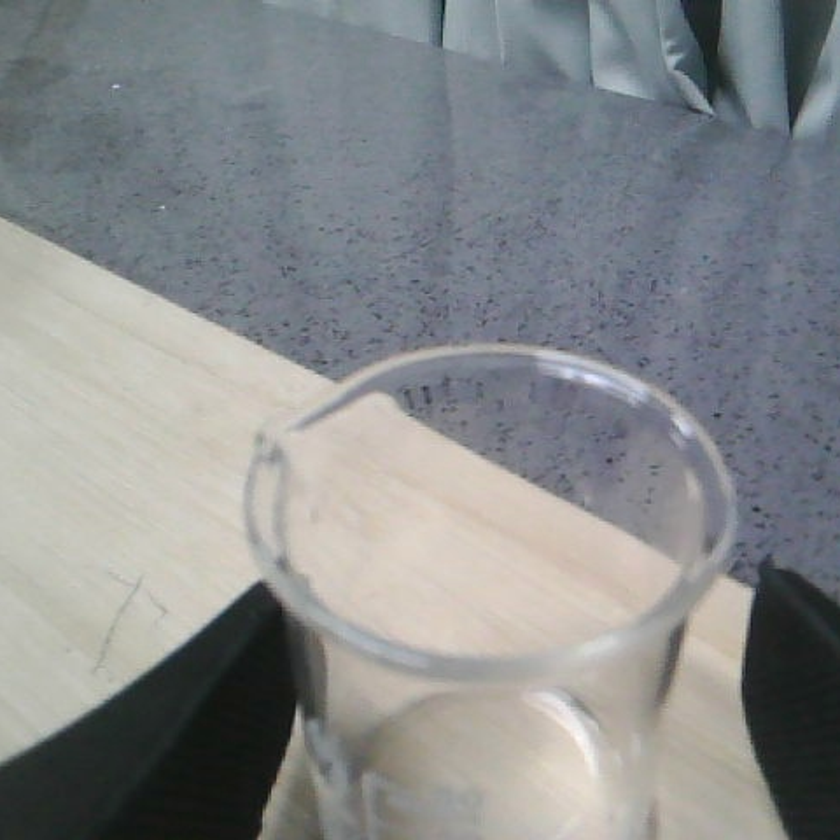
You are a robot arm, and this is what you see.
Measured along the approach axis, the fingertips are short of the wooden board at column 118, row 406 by 86 mm.
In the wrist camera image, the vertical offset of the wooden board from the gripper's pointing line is 1 mm up.
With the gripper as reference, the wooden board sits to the left.
